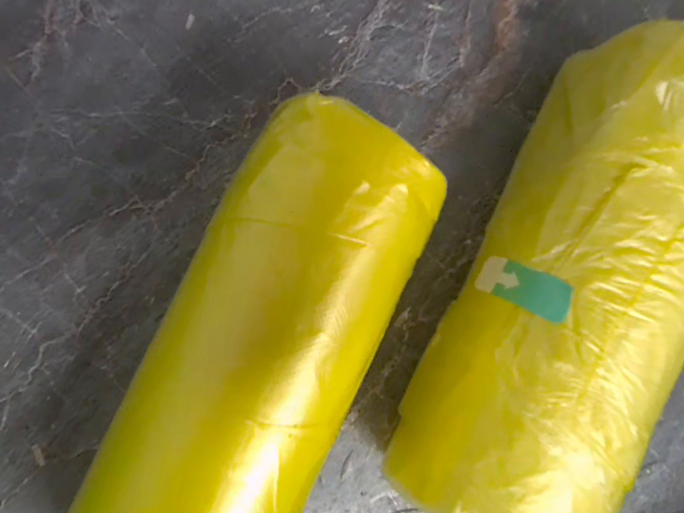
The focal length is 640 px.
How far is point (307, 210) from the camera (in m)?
0.146
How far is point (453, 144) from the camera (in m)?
0.200
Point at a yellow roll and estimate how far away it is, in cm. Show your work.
Location: (235, 406)
Edges: (143, 361), (331, 447)
Size in the image = √((331 - 143)² + (447 - 361)²) = 207 px
Physical size ≈ 4.8 cm
Distance = focal length · physical size / size in the image = 640 · 4.8 / 207 = 14.8 cm
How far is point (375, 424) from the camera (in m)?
0.197
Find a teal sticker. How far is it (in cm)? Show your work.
Location: (515, 283)
Edges: (480, 268), (569, 306)
Size in the image = √((569 - 480)² + (306 - 268)²) = 97 px
Physical size ≈ 2.4 cm
Distance = focal length · physical size / size in the image = 640 · 2.4 / 97 = 15.8 cm
